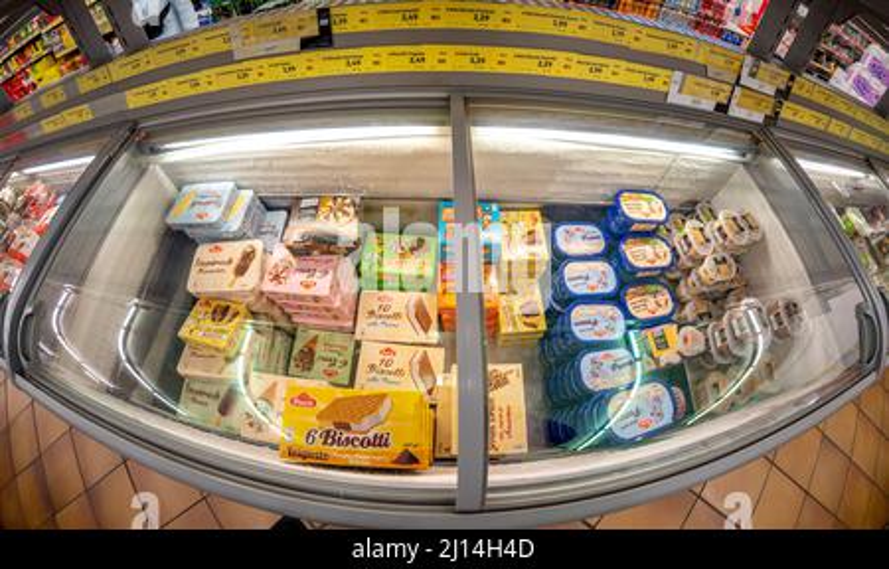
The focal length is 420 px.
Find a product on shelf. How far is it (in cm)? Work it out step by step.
Position in the image: (356, 427)
Edges: (283, 421), (431, 433)
Size in pixels = sqrt((431 - 283)^2 + (433 - 421)^2) = 148 px
True size ≈ 24.1 cm
Distance = focal length * true size / size in pixels = 420 * 24.1 / 148 = 68.4 cm
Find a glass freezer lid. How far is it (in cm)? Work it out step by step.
Position in the image: (648, 289)
Edges: (475, 166), (810, 407)
Size in pixels = sqrt((810 - 475)^2 + (407 - 166)^2) = 413 px
True size ≈ 95.8 cm
Distance = focal length * true size / size in pixels = 420 * 95.8 / 413 = 97.4 cm
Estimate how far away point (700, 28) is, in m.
0.792
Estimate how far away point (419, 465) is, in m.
0.670
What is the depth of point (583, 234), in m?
1.066
